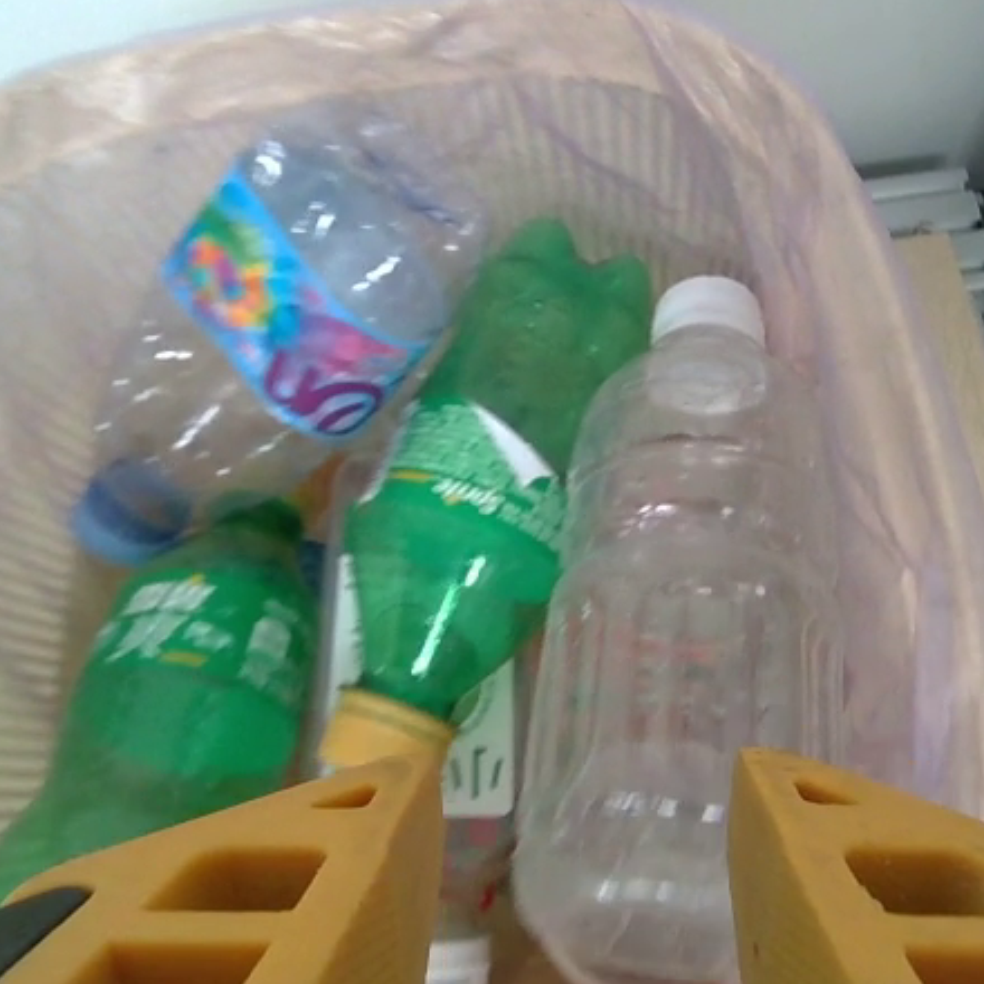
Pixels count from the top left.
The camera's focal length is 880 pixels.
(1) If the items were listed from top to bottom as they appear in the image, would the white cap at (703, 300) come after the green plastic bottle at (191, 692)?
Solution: no
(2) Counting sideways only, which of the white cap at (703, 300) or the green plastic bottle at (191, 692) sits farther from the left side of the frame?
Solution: the white cap
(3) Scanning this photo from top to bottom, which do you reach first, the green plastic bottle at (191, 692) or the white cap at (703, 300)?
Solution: the white cap
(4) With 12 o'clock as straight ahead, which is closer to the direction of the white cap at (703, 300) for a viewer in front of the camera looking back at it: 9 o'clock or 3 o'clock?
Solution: 9 o'clock
